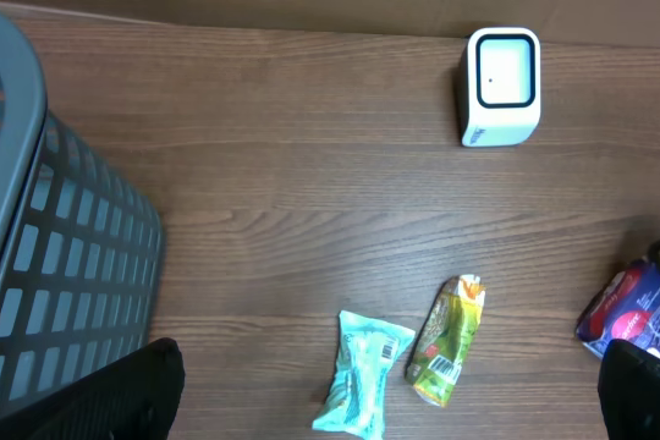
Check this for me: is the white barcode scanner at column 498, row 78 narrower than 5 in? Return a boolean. True
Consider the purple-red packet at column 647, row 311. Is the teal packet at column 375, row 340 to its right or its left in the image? Left
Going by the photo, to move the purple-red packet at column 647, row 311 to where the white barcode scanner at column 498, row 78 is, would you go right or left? Left
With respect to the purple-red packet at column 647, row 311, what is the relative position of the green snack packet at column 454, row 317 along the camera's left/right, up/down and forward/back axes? Left 8.2 in, down 0.3 in, forward 0.2 in
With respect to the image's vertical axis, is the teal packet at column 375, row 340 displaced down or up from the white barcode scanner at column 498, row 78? Down
